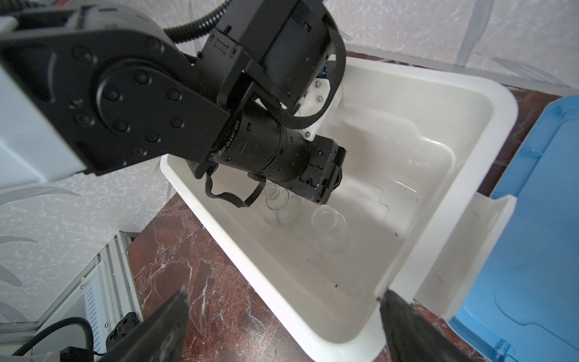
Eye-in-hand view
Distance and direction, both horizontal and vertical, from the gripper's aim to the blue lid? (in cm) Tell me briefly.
Roughly 25.2 centimeters right and 12.7 centimeters down.
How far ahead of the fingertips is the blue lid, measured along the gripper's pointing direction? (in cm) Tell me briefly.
Looks like 6.9 centimeters.
